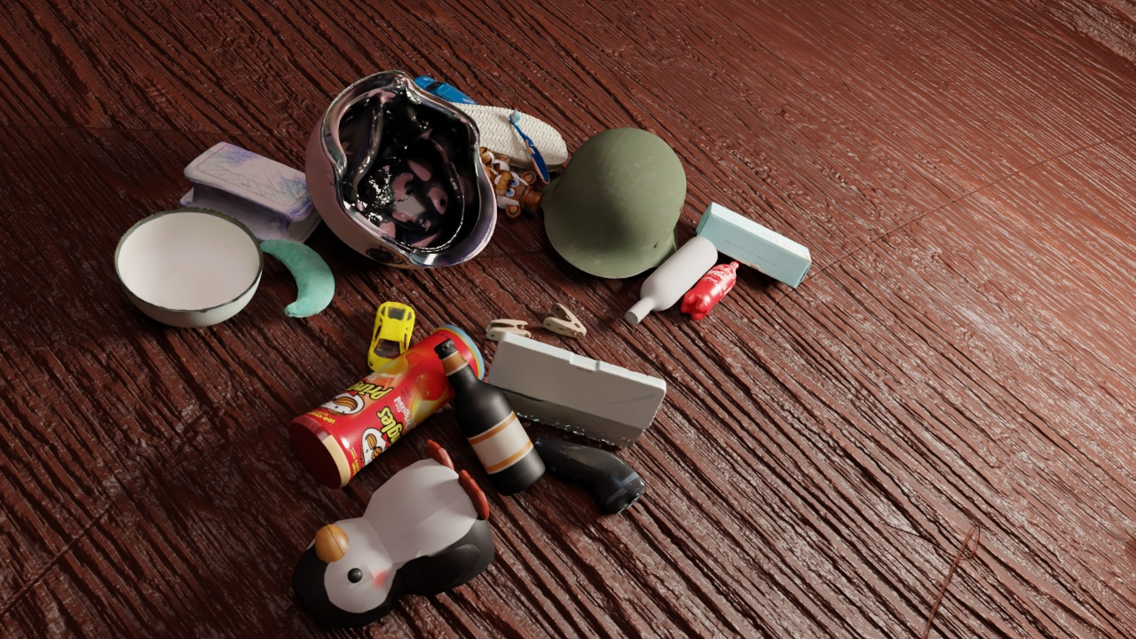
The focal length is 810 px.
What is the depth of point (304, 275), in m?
0.974
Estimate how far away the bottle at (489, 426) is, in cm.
89.9
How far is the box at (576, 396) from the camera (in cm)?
94.1
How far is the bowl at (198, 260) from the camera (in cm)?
93.6
